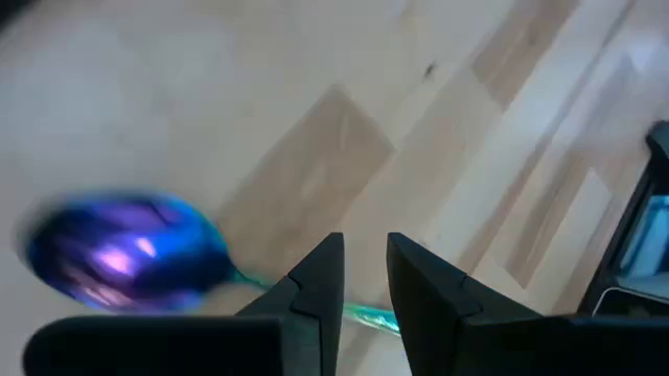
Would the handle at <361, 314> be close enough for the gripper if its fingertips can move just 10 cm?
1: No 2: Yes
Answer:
2
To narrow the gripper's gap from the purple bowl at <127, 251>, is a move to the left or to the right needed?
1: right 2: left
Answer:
2
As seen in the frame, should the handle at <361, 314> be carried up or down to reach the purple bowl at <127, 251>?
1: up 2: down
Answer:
1
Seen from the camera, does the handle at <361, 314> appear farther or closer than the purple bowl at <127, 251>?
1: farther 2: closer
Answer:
1
